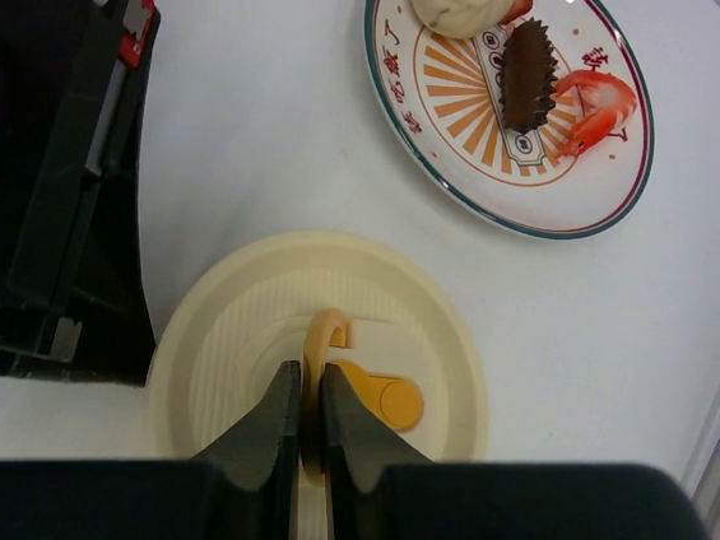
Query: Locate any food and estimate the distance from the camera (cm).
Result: x=529, y=70, 28.1 cm
